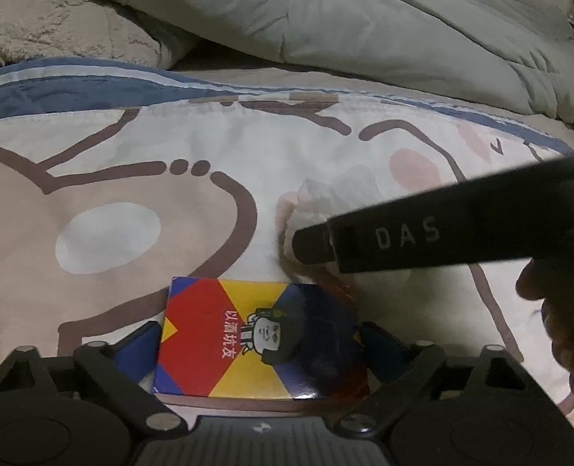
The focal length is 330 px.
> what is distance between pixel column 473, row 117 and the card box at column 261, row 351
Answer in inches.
15.4 inches
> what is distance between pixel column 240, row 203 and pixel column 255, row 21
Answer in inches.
10.9 inches
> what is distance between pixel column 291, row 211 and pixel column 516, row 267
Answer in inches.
7.1 inches
